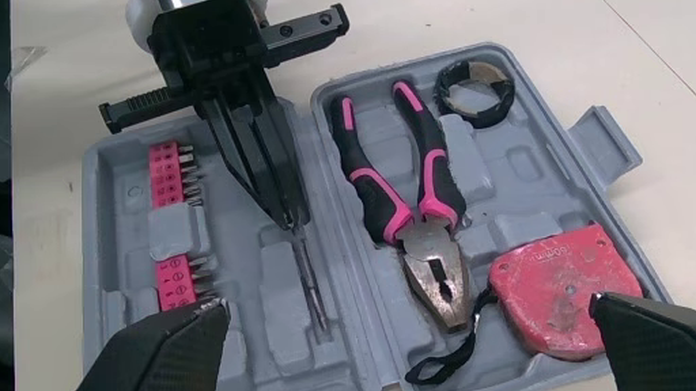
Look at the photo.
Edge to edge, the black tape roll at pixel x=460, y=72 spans 44 millimetres.
